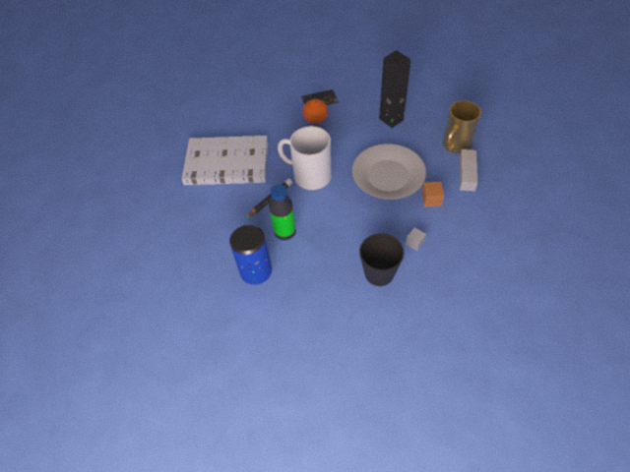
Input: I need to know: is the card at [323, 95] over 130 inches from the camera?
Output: no
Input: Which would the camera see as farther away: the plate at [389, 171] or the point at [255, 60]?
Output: the point at [255, 60]
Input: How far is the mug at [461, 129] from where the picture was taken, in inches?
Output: approximately 44.9 inches
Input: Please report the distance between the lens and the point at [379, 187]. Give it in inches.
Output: approximately 45.4 inches
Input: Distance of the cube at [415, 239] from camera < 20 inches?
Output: no
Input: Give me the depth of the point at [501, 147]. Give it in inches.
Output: approximately 47.5 inches
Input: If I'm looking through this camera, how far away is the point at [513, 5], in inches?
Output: approximately 59.8 inches
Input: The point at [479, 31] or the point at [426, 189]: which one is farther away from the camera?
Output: the point at [479, 31]
